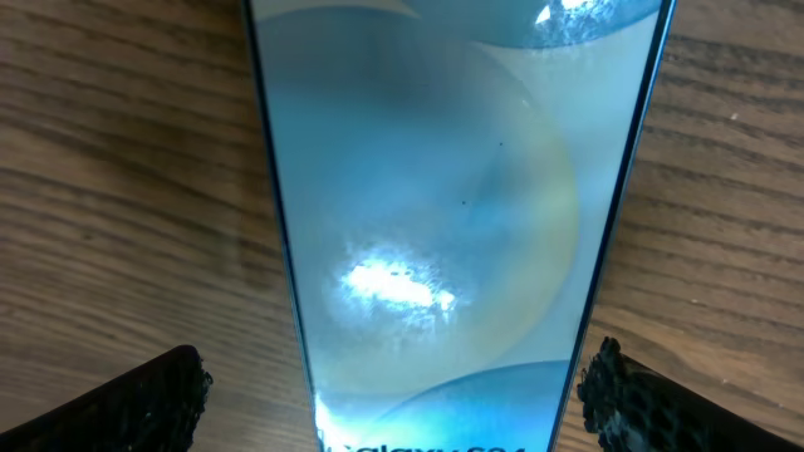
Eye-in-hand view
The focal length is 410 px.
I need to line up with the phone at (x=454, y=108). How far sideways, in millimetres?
11 millimetres right.
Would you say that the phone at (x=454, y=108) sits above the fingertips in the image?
Yes.
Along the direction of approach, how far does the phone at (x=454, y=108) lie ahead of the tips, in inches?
Around 0.4 inches.
